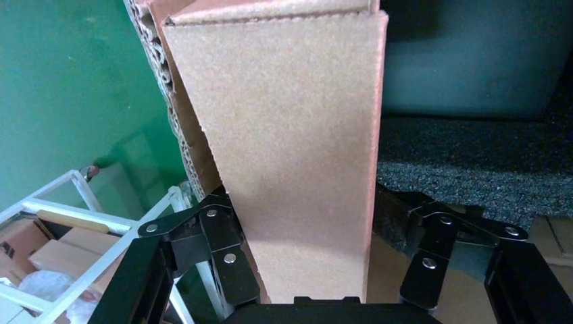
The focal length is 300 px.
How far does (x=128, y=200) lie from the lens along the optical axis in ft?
7.83

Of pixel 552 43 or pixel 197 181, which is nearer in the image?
pixel 197 181

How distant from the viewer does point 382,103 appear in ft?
1.08

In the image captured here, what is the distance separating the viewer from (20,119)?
2.18 metres

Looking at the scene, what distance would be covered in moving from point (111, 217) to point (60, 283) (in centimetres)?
32.9

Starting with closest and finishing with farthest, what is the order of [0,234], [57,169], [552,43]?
[552,43] < [0,234] < [57,169]

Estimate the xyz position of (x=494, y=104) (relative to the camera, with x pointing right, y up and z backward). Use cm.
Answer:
(20.7, 6.0, -29.0)

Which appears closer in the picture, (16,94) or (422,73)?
(422,73)

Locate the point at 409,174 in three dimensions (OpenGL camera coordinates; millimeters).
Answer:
(109, -8, -262)

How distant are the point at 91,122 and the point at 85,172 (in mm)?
405

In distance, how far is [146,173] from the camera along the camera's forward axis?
6.918ft

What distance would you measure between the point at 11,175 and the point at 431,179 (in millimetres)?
3592

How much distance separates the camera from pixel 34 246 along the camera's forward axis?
4.928ft

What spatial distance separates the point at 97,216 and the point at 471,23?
160.9 centimetres

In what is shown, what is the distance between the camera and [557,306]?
0.08 m

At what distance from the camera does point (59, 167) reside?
2418 mm

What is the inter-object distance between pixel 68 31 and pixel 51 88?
1.742 ft

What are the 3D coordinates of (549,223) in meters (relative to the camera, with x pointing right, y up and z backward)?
(0.264, -0.058, -0.293)

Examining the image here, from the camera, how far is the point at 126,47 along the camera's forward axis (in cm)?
147.1

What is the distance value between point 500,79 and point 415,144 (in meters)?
0.10

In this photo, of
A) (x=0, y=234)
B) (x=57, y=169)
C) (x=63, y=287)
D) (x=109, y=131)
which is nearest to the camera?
(x=63, y=287)

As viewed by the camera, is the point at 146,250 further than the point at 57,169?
No

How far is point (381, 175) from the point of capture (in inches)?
10.64
